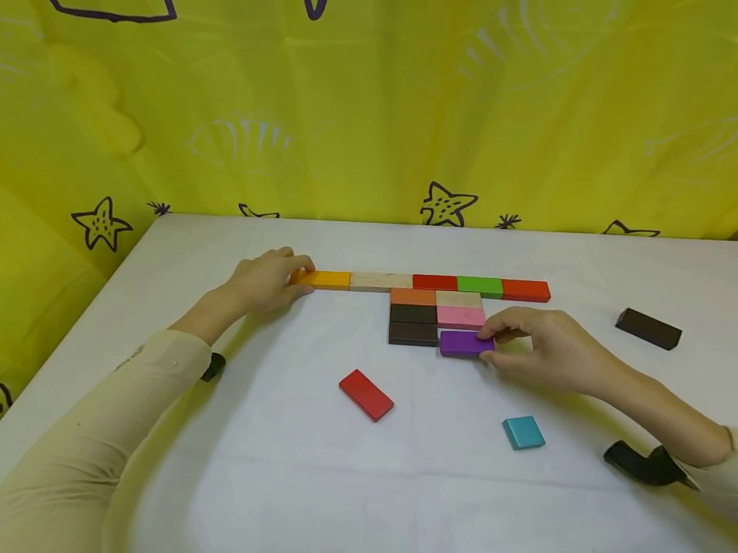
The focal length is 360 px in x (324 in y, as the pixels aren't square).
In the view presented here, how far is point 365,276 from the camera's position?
53.1cm

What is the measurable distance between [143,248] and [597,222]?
72.0 cm

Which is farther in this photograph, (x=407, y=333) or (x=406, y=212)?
(x=406, y=212)

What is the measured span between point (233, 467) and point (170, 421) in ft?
0.30

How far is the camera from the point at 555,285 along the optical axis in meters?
0.52

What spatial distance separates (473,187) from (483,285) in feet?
0.55

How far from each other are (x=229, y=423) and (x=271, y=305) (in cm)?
15.4

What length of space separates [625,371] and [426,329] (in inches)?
7.90

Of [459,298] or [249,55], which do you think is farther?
[459,298]

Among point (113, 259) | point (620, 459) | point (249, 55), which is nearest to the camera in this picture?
point (620, 459)

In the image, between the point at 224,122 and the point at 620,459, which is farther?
the point at 224,122

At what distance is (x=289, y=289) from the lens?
49.6 centimetres

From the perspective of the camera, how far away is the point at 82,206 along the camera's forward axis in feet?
1.76

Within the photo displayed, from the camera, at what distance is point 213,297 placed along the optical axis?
397 mm

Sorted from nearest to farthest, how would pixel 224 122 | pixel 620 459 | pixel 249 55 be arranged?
pixel 620 459 < pixel 249 55 < pixel 224 122

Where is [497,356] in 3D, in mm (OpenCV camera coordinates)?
(139, 96, 407)

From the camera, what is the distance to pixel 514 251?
0.57 meters

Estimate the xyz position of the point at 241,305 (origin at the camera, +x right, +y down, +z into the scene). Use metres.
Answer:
(-0.145, 0.037, 0.405)

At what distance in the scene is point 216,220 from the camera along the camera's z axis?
632 millimetres

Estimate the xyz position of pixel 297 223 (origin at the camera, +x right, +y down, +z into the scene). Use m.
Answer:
(-0.127, -0.104, 0.632)

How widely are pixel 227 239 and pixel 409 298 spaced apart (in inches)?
12.88

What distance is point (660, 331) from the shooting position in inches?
18.35

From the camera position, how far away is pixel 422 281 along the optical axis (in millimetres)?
522
